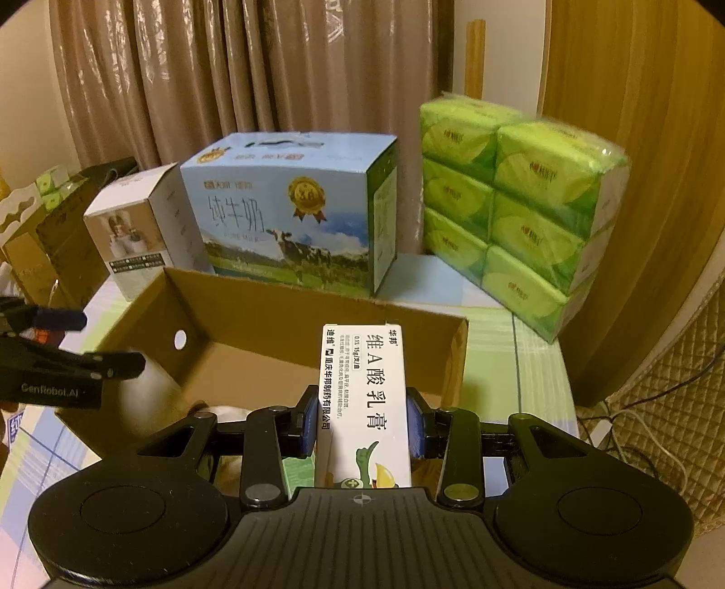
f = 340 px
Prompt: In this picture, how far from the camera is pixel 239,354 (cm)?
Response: 41.4 centimetres

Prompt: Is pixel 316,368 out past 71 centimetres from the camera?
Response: Nope

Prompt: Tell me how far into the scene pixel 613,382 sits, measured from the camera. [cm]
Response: 73.7 centimetres

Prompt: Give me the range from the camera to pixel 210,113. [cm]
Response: 109.2 centimetres

